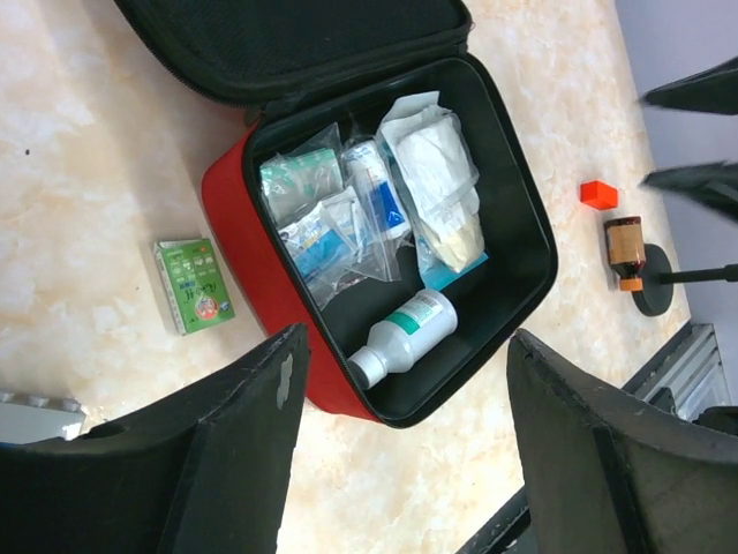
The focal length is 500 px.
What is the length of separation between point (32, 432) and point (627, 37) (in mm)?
918

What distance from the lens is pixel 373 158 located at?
15.92 inches

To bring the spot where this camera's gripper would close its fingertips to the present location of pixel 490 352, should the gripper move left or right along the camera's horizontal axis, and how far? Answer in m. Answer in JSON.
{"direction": "right", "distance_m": 0.087}

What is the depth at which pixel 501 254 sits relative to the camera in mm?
501

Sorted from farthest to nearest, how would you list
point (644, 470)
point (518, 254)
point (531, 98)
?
point (531, 98) → point (518, 254) → point (644, 470)

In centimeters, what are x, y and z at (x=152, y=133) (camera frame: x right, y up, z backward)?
(-14.7, 9.8, -35.0)

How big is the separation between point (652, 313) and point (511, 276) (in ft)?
1.175

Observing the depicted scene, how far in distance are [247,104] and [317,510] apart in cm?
30.3

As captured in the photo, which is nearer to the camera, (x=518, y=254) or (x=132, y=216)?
(x=132, y=216)

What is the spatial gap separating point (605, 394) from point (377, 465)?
368 millimetres

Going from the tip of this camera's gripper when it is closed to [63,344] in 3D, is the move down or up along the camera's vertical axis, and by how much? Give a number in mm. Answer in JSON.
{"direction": "down", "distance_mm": 21}

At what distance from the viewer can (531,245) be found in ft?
1.545

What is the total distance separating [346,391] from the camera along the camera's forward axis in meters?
0.333

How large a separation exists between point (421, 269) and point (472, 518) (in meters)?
0.255

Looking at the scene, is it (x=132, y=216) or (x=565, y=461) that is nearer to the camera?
(x=565, y=461)

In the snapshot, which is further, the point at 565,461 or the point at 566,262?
the point at 566,262

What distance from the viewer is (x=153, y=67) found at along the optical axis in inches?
13.93

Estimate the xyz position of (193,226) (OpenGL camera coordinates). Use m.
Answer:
(-0.123, 0.035, -0.360)

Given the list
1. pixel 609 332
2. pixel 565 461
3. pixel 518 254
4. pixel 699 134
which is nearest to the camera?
pixel 565 461

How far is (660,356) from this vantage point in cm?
74.0

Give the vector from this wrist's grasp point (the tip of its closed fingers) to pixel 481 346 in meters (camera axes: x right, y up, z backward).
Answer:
(0.080, -0.037, -0.246)

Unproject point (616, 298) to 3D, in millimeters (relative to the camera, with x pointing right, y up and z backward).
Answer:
(346, -30, -672)

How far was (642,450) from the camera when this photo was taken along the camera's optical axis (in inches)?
2.41

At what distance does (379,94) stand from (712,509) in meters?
0.380

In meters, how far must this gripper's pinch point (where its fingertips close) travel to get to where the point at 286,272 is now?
0.170

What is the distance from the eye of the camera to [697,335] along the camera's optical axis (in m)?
0.815

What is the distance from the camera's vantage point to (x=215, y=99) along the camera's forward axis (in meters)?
0.290
